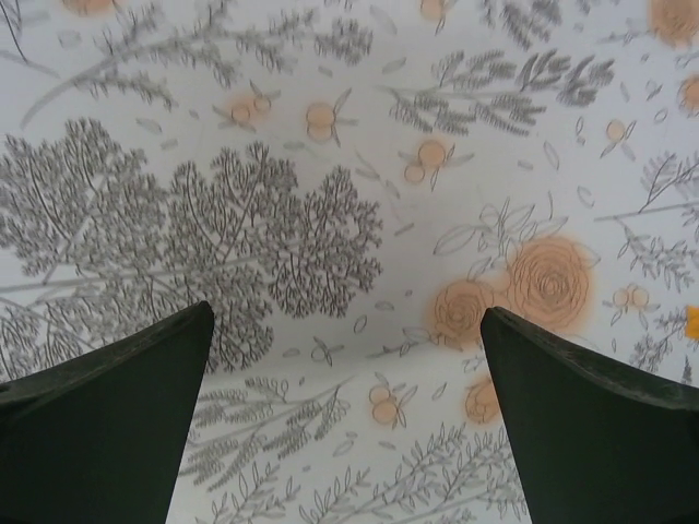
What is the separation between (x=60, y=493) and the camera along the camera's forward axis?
74 millimetres

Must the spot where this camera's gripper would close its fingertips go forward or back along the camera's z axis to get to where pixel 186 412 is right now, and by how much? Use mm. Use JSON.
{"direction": "back", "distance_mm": 23}

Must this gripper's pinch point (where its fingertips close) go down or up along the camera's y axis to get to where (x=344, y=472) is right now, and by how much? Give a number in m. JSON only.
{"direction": "down", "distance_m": 0.066}

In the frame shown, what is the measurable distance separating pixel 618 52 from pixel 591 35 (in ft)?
0.052

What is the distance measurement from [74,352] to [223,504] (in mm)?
80

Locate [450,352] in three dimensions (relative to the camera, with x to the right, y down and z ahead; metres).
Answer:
(0.041, 0.039, 0.180)

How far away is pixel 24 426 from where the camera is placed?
0.065 meters

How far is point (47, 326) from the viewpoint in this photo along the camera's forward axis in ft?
0.494

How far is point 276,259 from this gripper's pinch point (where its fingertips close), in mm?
37

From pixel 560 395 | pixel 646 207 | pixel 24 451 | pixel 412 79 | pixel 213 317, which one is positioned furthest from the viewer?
pixel 646 207

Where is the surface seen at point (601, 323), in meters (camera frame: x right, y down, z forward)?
(0.114, 0.029, 0.194)

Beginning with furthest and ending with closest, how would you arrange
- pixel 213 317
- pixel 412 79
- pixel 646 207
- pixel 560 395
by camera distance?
pixel 646 207
pixel 412 79
pixel 213 317
pixel 560 395

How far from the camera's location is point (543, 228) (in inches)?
7.39

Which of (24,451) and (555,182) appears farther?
(555,182)

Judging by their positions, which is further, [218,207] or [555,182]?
[555,182]

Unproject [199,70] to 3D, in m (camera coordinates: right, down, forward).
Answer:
(-0.057, -0.071, 0.159)

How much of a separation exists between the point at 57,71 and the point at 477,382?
20.0cm

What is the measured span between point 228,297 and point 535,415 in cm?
11.1

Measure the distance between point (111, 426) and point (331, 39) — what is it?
0.496 ft

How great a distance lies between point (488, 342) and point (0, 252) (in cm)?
17.1

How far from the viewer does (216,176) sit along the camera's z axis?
161mm

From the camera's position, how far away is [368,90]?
0.563 ft

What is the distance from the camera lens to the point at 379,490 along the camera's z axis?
0.175 meters

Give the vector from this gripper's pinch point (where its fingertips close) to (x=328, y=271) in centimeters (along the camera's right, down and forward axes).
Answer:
(-0.7, -1.5, 2.0)

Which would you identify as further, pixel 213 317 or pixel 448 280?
pixel 448 280

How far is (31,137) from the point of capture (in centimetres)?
14.9

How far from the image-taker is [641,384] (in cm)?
8.0
